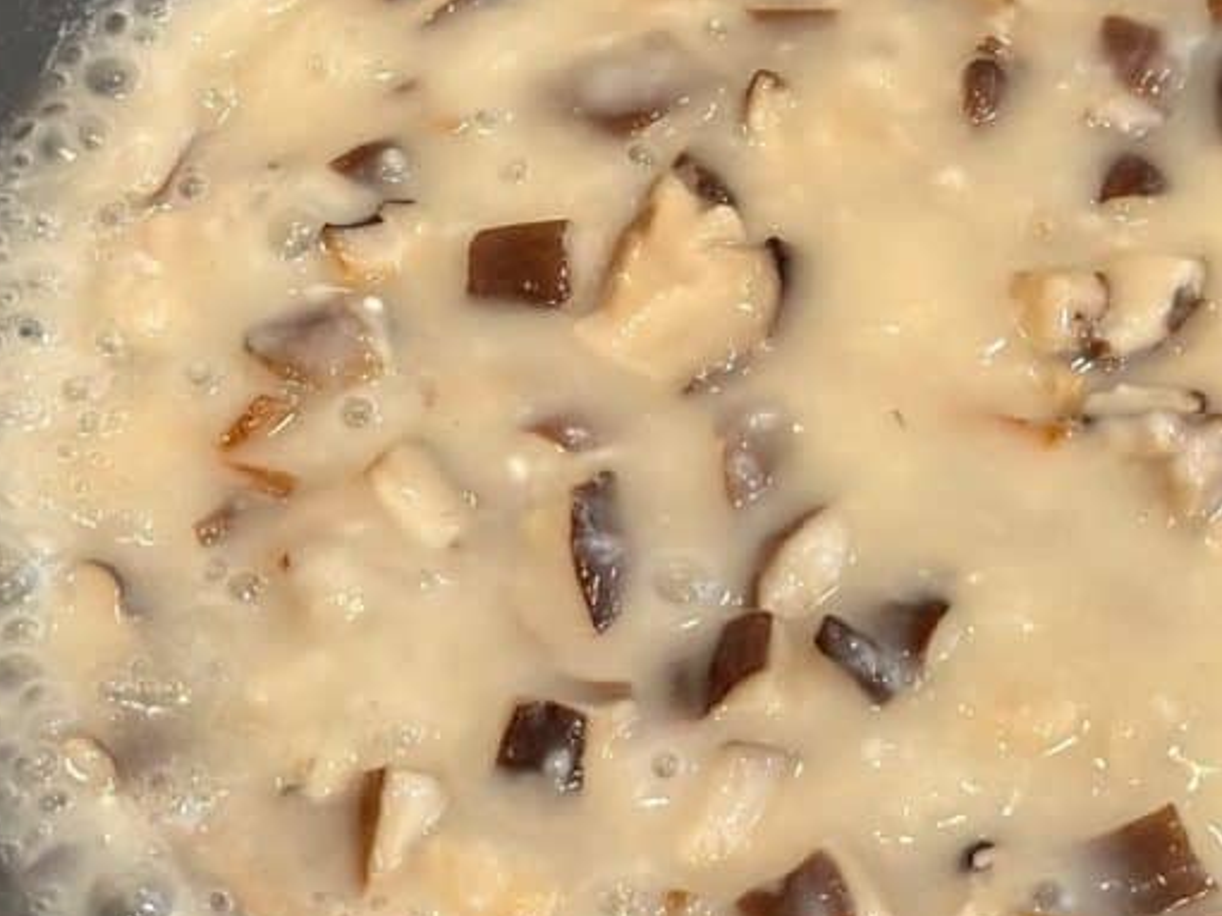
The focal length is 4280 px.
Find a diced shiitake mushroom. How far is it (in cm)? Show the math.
Pixel: (685, 285)
Endpoints: (656, 379), (721, 182)
Size in the image = sqrt((721 - 656)**2 + (379 - 182)**2) = 207 px
True size ~ 1.9 cm
Depth = focal length * true size / size in the image = 4280 * 1.9 / 207 = 39.3 cm
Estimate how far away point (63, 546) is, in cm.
38.9
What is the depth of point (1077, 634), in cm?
37.9
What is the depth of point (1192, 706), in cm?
37.5
